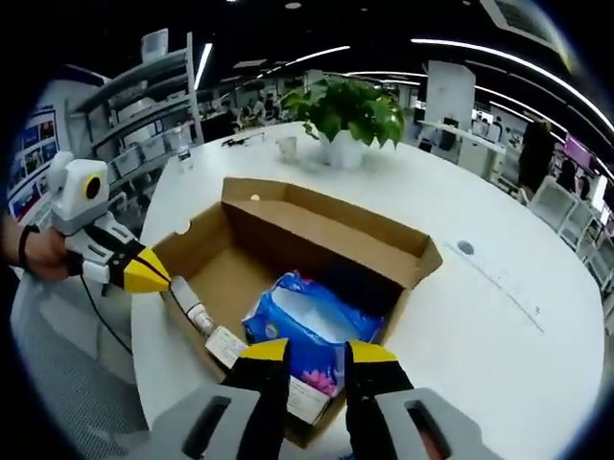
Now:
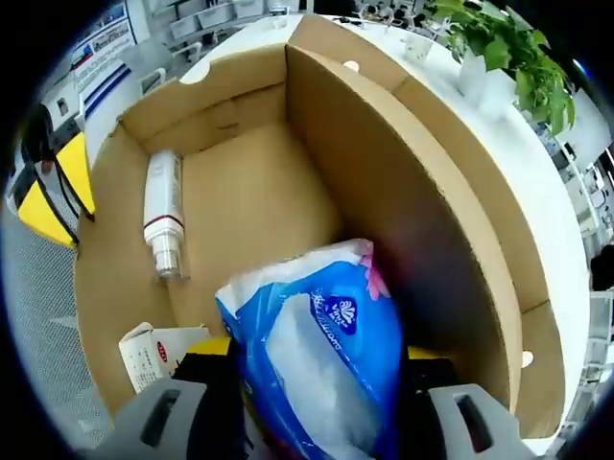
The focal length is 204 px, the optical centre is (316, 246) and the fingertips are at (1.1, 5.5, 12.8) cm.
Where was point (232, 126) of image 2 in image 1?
[209, 253]
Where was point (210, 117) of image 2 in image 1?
[197, 251]
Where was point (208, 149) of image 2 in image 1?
[200, 271]
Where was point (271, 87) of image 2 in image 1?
[223, 226]
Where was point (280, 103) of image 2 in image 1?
[230, 234]
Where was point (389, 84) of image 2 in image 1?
[278, 196]
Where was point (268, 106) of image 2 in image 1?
[224, 237]
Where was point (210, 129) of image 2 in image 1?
[199, 258]
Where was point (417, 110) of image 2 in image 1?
[299, 202]
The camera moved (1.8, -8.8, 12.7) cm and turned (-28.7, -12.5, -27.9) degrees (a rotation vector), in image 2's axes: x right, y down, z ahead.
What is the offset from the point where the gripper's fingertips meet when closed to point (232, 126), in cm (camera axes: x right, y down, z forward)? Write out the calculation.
In image 1: (209, 253)
Lens distortion: noticeable, but triangulation still works here
With the camera's turn undone = (209, 253) rotated by (28.7, 12.5, 27.9) degrees = (282, 104)
Shift in x = 282 - 232 = 50 px
Pixels from centre = 282 - 316 = -34 px
Depth = (focal length · move right - pixels from centre · move ahead) / shift = (204 · 1.8 - (-34) · 12.7) / 50 = (367.2 - (-431.8)) / 50 = 799 / 50 = 16.0 cm
Right of the camera ≈ -8.1 cm
Down from the camera ≈ -11.6 cm
From the fingertips = (right, down, depth) - fingertips = (-8.1, -11.6, 16.0) - (1.1, 5.5, 12.8) = (-9.2, -17.1, 3.2) cm
Is that point where the fingertips would close? no
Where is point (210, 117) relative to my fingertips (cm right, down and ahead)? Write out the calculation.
In image 1: (197, 251)
Lens distortion: too large to triangulate
Depth by eye ≈ 13.5 cm
Right of the camera ≈ -9.4 cm
Down from the camera ≈ -11.4 cm
From the fingertips = (right, down, depth) - fingertips = (-9.4, -11.4, 13.5) - (1.1, 5.5, 12.8) = (-10.5, -16.9, 0.7) cm
Is that point where the fingertips would close? no
